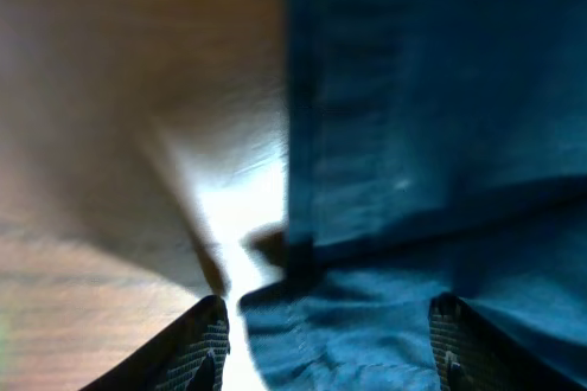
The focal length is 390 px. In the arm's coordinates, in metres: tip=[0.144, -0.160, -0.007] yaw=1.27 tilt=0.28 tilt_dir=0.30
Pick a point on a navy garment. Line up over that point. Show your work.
Navy garment: pixel (497, 84)
Going straight down, the gripper lands at: (323, 293)
Gap right in the image ~ 0.033 m
Gap up in the image ~ 0.055 m
Image right, in the arm's axes = (cos(yaw), sin(yaw)) = (cos(1.27), sin(1.27)) = (0.296, 0.955)
Image up, in the arm's axes = (-sin(yaw), cos(yaw)) = (-0.955, 0.296)
Move = gap right * image right + gap up * image up = 0.033 * (0.296, 0.955) + 0.055 * (-0.955, 0.296) = (-0.043, 0.048) m
Goal = tip + move = (0.144, -0.160) + (-0.043, 0.048) = (0.101, -0.112) m
Length of the move = sqrt((-0.043)**2 + 0.048**2) = 0.064 m
Lined up to begin with (within 0.02 m)? 0.064 >= 0.02, so no
